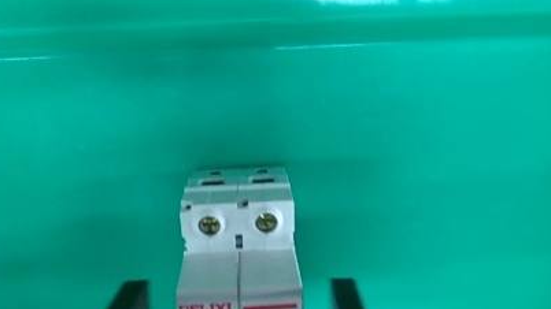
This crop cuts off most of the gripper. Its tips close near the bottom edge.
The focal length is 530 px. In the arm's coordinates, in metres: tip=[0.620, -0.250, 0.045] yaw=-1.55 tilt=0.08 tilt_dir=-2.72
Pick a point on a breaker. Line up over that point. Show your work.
Breaker: pixel (240, 261)
Going straight down, the gripper lands at: (238, 304)
Offset right in the picture ≈ 0.001 m
Offset up in the picture ≈ 0.014 m
Picture right, in the arm's axes = (cos(yaw), sin(yaw)) = (cos(-1.55), sin(-1.55)) = (0.021, -1.000)
Picture up, in the arm's axes = (-sin(yaw), cos(yaw)) = (1.000, 0.021)
Move = offset right × picture right + offset up × picture up = 0.001 × (0.021, -1.000) + 0.014 × (1.000, 0.021) = (0.014, -0.001) m
New position = tip + move = (0.620, -0.250) + (0.014, -0.001) = (0.634, -0.251) m
Length of the move = √(0.014² + (-0.001)²) = 0.014 m
Lined up to begin with (within 0.02 m)? 0.014 < 0.02, so yes
